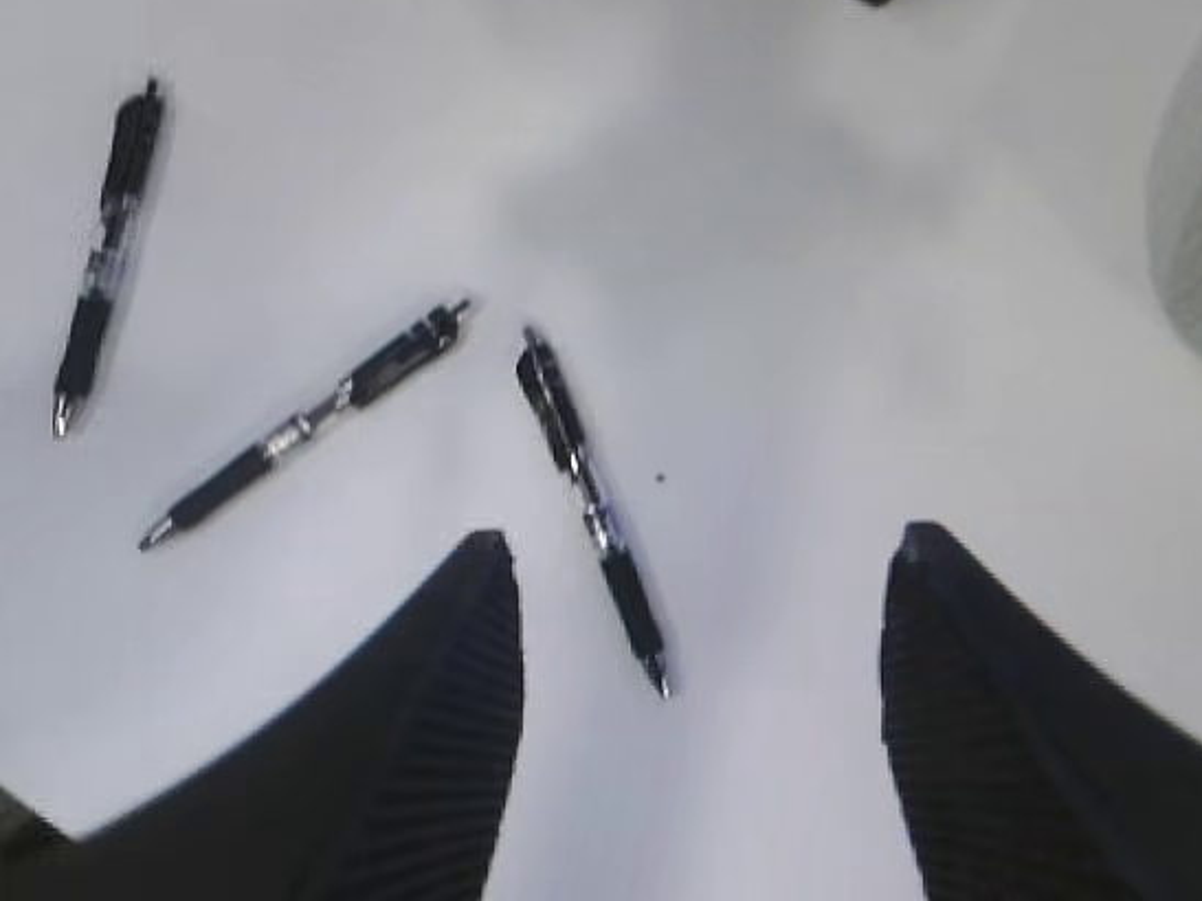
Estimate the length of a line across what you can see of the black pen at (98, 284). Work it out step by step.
True size ≈ 14.3 cm
Endpoints: (60, 439), (148, 83)
Apparent size = √((148 − 60)² + (439 − 83)²) = 367 px
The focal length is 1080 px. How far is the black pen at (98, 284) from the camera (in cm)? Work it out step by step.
Distance from the camera = focal length × true size / apparent size = 1080 × 14.3 / 367 = 42.1 cm
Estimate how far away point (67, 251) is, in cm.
42.3
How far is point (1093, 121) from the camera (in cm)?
44.1
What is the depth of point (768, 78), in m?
0.444
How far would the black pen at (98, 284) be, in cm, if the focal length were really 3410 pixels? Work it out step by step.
Distance from the camera = focal length × true size / apparent size = 3410 × 14.3 / 367 = 132.9 cm
